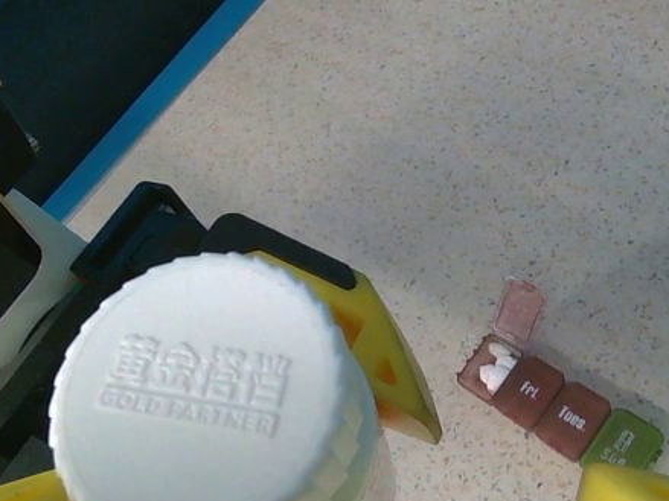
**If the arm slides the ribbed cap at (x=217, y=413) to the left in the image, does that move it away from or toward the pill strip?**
Away from.

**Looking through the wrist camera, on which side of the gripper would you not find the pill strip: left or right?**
Left.

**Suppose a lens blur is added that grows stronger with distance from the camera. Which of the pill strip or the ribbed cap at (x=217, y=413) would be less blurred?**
The ribbed cap.

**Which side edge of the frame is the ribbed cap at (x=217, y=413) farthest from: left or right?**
Right.

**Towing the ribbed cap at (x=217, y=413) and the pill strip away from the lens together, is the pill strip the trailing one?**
No.

